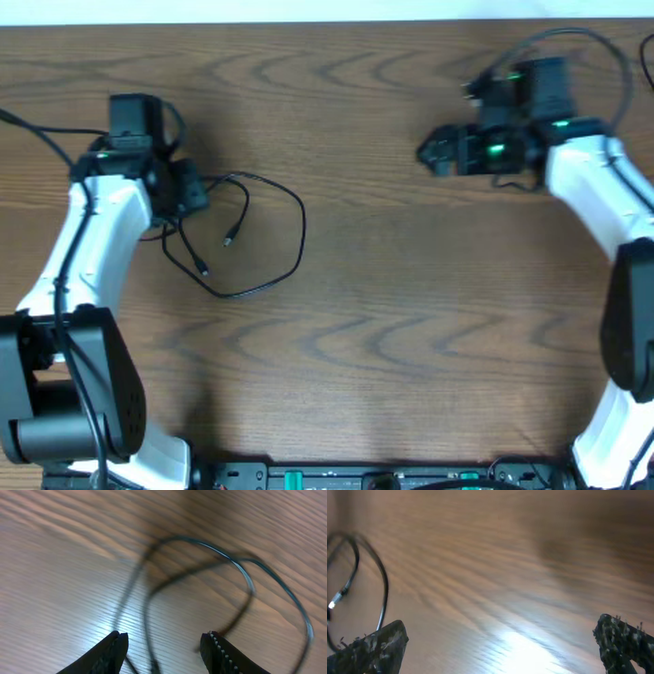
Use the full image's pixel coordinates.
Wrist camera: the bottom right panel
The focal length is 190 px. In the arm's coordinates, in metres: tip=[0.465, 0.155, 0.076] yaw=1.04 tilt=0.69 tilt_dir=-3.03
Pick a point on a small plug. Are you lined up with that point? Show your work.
Small plug: pixel (337, 601)
Going straight down, the gripper lands at: (537, 616)
Error right in the image ≈ -0.352 m
Error up in the image ≈ 0.001 m
Image right, in the arm's axes = (cos(yaw), sin(yaw)) = (cos(1.04), sin(1.04)) = (0.506, 0.862)
Image up, in the arm's axes = (-sin(yaw), cos(yaw)) = (-0.862, 0.506)
Move = error right × image right + error up × image up = -0.352 × (0.506, 0.862) + 0.001 × (-0.862, 0.506) = (-0.179, -0.303) m
New position = tip + move = (0.465, 0.155) + (-0.179, -0.303) = (0.286, -0.148) m
Length of the move = √((-0.179)² + (-0.303)²) = 0.352 m
Lined up (within 0.02 m)? 0.352 ≥ 0.02, so no
